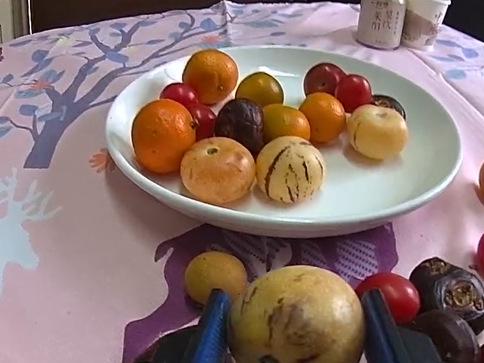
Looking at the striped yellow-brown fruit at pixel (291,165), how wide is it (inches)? 1.5
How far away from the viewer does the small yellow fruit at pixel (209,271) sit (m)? 0.172
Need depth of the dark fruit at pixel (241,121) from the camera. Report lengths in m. 0.237
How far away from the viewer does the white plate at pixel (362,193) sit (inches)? 9.7
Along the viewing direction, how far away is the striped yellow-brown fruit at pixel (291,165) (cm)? 21.5
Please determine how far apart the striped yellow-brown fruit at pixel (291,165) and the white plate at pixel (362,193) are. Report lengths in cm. 5.6
